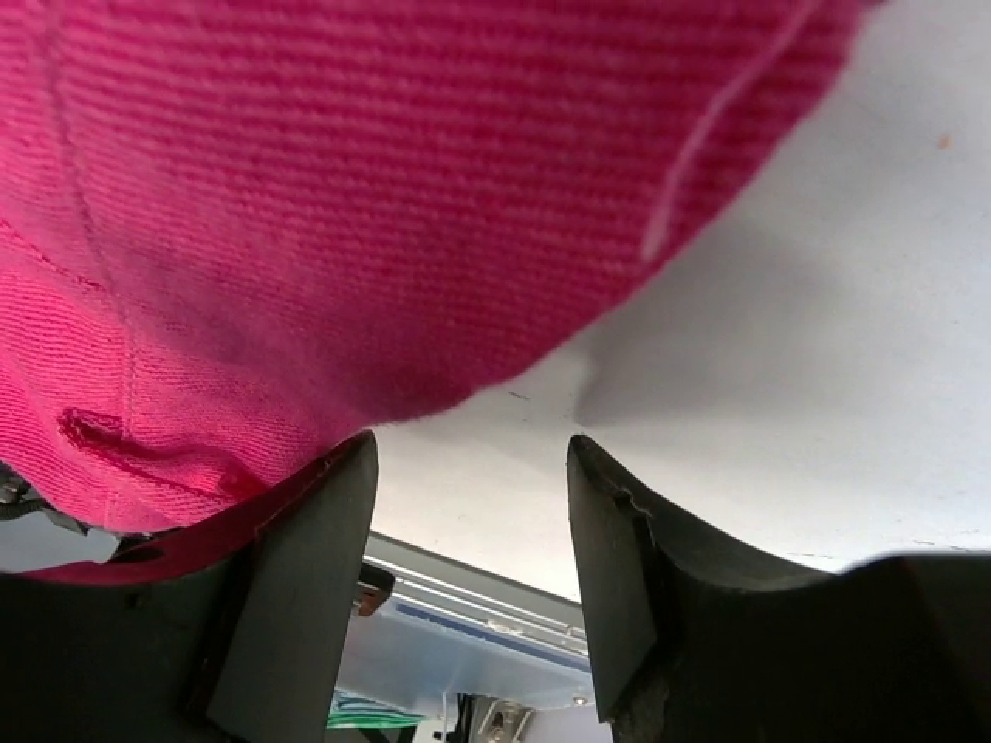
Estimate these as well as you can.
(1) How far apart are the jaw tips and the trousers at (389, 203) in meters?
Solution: 0.088 m
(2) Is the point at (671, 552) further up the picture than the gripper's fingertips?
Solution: no
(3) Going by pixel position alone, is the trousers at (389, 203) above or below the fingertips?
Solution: above
